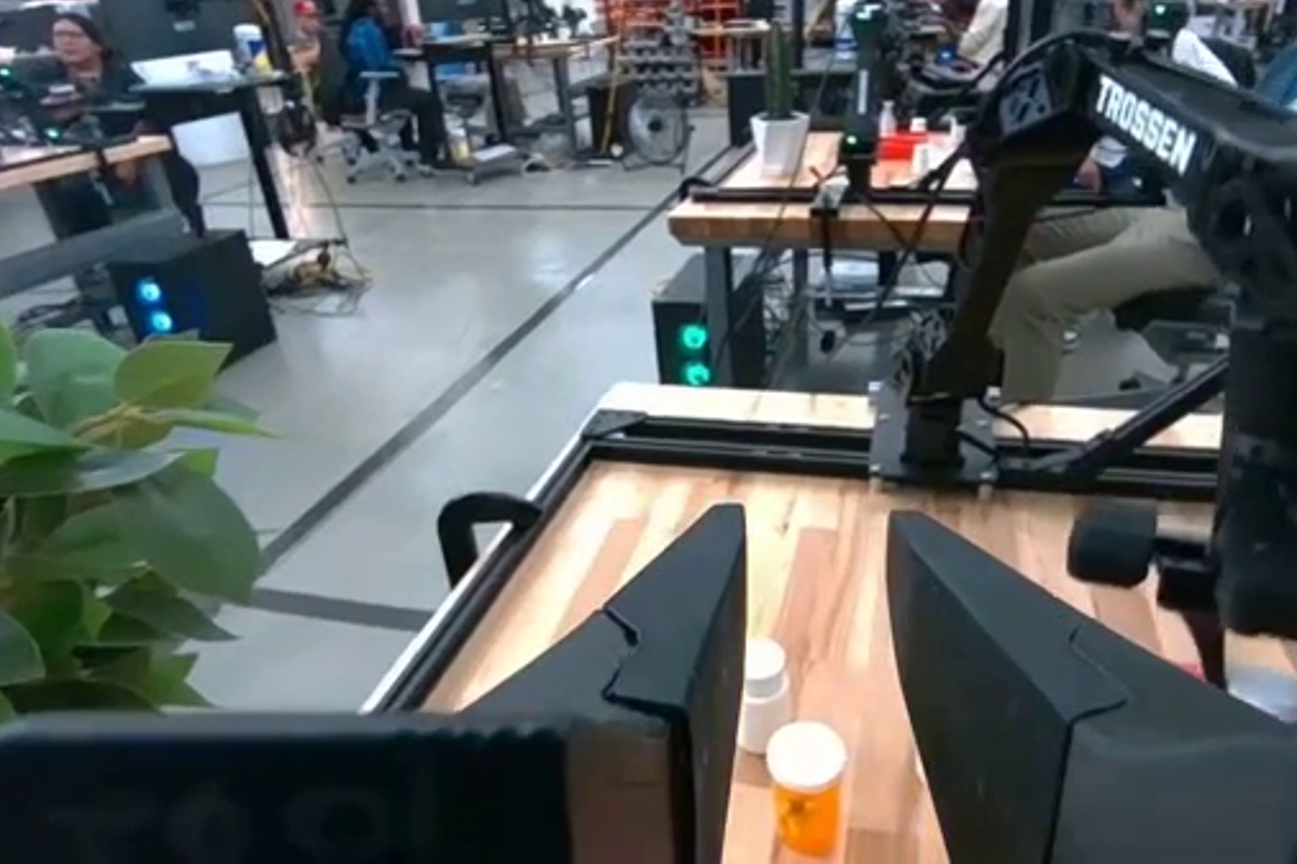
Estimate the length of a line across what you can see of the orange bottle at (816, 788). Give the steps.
True span ≈ 3.8 cm
Edges: (775, 788), (842, 788)
Apparent span = 842 - 775 = 67 px
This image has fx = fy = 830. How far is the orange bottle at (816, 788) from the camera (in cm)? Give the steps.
Distance from the camera = focal length * true span / apparent span = 830 * 3.8 / 67 = 47.1 cm
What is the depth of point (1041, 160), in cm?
57.4
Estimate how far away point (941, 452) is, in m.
0.826
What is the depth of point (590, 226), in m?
5.117
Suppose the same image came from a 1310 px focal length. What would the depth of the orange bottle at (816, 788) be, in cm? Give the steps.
Distance from the camera = focal length * true span / apparent span = 1310 * 3.8 / 67 = 74.3 cm
